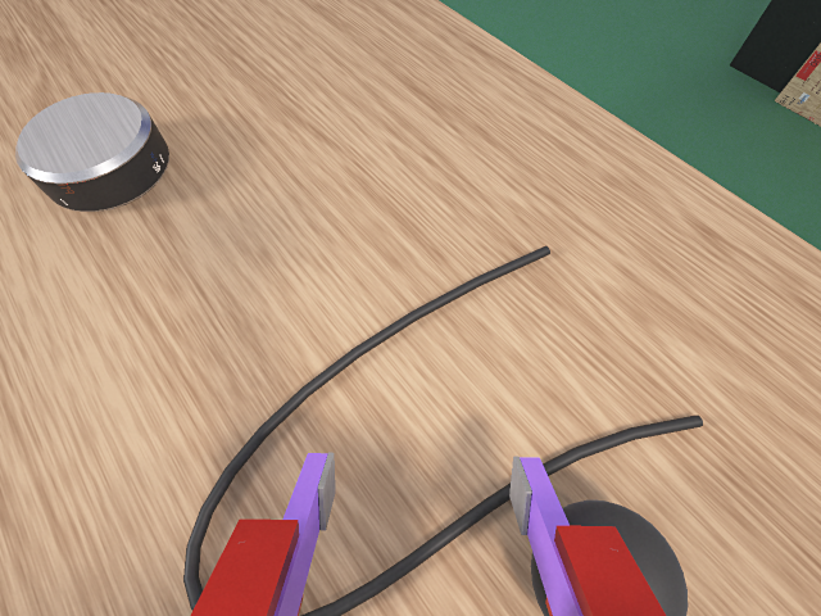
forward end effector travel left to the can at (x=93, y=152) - 0.144 meters
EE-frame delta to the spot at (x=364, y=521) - 0.027 meters to the left, then 0.042 meters down, then 0.020 meters forward
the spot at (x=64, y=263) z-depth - 0.286 meters
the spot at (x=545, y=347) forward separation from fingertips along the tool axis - 0.085 meters
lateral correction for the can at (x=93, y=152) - left
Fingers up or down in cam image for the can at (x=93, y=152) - up
